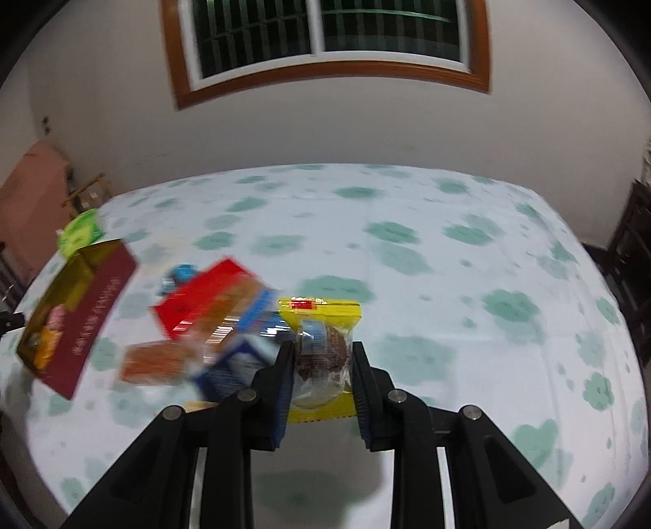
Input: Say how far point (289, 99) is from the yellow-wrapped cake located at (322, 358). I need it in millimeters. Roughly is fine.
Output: 1166 mm.
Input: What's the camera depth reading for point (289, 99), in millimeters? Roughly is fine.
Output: 898 mm.
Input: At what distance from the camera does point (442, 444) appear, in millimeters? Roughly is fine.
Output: 61 mm.
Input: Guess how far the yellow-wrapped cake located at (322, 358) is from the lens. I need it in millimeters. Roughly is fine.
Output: 105 mm.
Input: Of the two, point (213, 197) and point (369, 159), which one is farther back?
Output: Point (369, 159).
